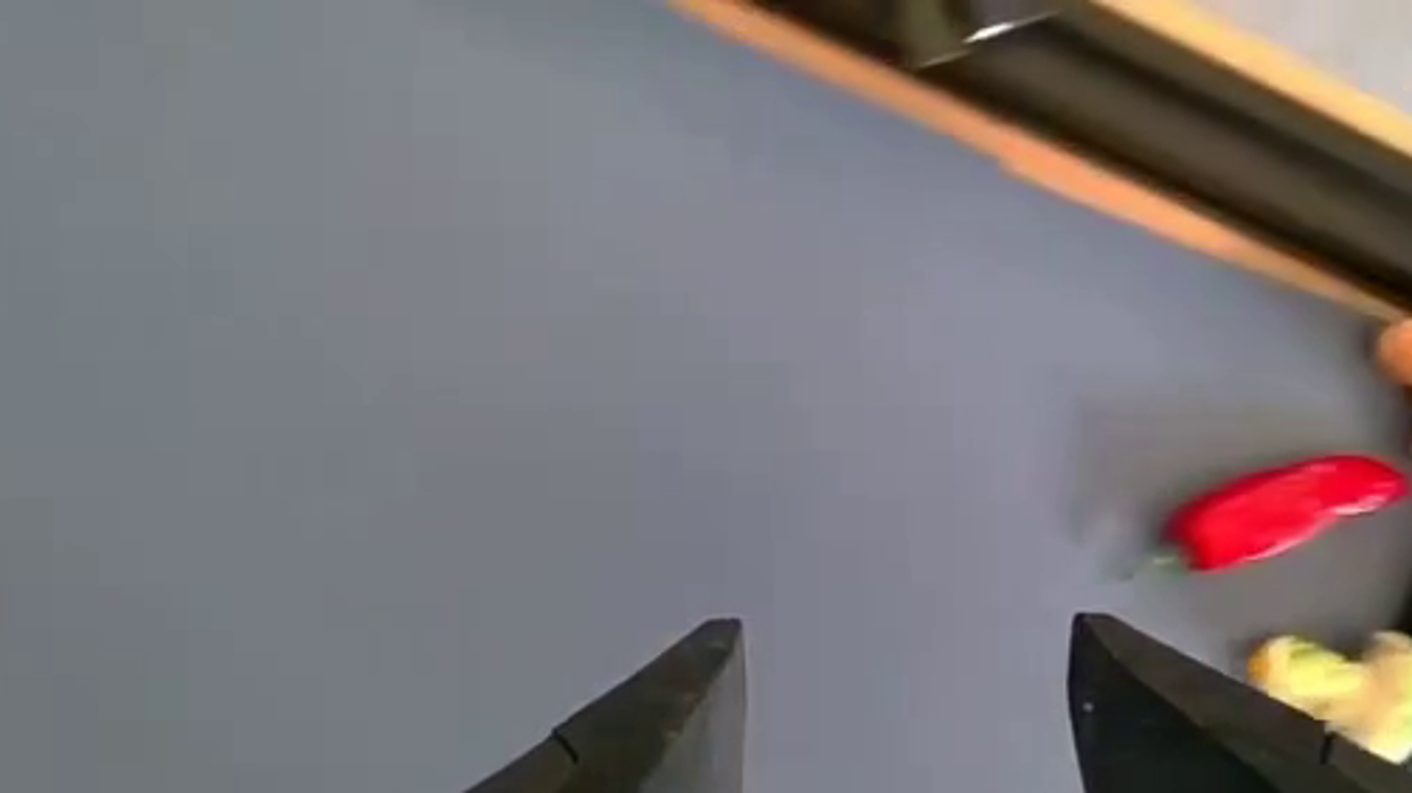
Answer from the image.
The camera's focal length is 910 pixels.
Whats the length of the red pepper
[A] 11.3 centimetres
[B] 2.4 centimetres
[C] 5.2 centimetres
[C]
How wide is the red pepper where the fingers would close on it?
[A] 1.7 centimetres
[B] 7.4 centimetres
[C] 2.8 centimetres
[D] 4.6 centimetres
[A]
